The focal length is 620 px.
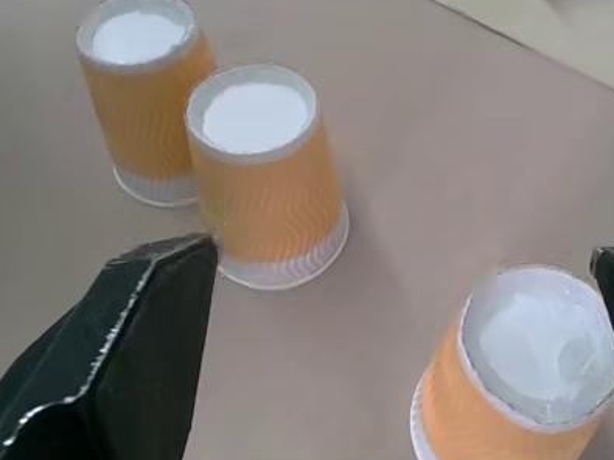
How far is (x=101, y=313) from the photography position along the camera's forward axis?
0.070 m

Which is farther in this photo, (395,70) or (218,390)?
(395,70)

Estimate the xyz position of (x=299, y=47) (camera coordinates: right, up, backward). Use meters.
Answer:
(-0.004, 0.120, -0.402)

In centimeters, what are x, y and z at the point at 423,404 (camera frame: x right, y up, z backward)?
(4.8, -7.1, -24.8)

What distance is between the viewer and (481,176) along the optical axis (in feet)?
1.099

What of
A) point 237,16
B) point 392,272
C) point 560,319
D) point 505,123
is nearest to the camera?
point 560,319

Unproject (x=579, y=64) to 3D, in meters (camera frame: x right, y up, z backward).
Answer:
(0.177, 0.108, -0.383)

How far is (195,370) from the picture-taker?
0.091 m

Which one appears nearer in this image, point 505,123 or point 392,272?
point 392,272

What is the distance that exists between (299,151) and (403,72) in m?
0.171

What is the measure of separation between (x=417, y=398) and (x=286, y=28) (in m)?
0.266

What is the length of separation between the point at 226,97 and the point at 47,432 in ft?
0.696

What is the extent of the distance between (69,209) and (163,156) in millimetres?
71

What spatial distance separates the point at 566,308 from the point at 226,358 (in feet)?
0.499

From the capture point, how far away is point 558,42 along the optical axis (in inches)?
15.59

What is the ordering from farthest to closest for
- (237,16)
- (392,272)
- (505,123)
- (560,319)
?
1. (237,16)
2. (505,123)
3. (392,272)
4. (560,319)

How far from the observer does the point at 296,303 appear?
295 millimetres

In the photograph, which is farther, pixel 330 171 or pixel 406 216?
pixel 406 216

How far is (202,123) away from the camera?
250 millimetres

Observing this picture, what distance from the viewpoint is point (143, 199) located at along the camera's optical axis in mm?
330

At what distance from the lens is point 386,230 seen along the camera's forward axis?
31.7 cm

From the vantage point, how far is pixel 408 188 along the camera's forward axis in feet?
1.089

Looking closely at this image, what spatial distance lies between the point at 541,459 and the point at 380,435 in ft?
0.257
